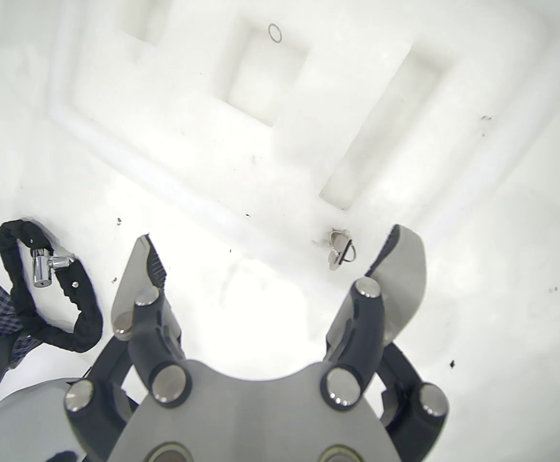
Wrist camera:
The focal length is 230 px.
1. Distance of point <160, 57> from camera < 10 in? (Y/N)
Y
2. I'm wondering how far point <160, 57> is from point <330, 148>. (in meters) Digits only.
0.14
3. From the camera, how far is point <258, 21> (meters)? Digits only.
0.14
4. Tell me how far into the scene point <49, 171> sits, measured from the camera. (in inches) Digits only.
10
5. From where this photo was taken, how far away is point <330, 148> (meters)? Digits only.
0.15
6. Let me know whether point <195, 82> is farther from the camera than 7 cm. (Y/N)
Y
